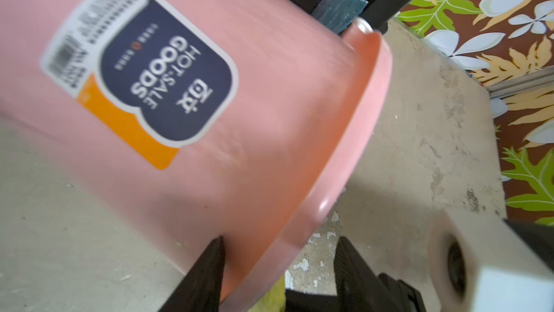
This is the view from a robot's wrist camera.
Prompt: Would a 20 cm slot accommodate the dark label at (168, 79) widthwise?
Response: yes

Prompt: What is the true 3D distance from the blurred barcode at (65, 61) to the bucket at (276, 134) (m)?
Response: approx 0.088 m

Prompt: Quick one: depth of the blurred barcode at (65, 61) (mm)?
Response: Depth: 89 mm.

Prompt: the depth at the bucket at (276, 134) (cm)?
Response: About 8.9 cm.

